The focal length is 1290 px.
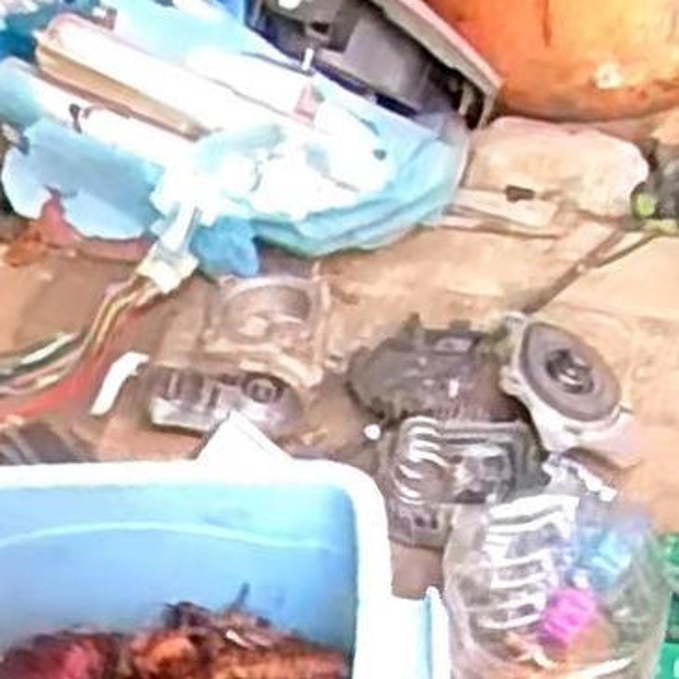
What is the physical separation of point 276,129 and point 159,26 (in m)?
0.136

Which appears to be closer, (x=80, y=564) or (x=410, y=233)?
(x=80, y=564)

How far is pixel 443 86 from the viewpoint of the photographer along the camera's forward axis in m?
1.069

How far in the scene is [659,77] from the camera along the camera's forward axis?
40.90 inches

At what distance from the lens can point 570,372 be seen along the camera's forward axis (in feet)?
2.692

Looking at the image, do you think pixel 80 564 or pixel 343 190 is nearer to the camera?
pixel 80 564

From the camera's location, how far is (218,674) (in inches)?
25.13

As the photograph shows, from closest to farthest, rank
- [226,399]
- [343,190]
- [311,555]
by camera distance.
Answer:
[311,555], [226,399], [343,190]

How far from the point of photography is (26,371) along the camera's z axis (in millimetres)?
957

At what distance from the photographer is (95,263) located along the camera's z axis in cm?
107.0

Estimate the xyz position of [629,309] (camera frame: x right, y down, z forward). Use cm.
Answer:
(21.6, -2.3, 95.2)

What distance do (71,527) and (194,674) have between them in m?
0.096

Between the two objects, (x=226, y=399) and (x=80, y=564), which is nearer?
(x=80, y=564)

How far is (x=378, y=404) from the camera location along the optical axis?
2.818ft

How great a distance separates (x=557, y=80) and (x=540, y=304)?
218 millimetres

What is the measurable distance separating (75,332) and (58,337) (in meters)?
0.023

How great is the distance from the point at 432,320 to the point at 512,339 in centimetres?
12.8

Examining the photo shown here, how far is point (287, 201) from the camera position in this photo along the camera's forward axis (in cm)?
96.5

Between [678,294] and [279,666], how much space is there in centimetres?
46.8

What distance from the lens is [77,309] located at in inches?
40.82

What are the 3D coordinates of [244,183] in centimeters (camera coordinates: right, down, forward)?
(-6.7, -11.2, 97.1)

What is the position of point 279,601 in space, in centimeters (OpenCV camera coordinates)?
(-3.1, 13.5, 66.1)

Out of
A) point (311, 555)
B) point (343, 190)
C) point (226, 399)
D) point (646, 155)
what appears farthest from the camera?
point (646, 155)
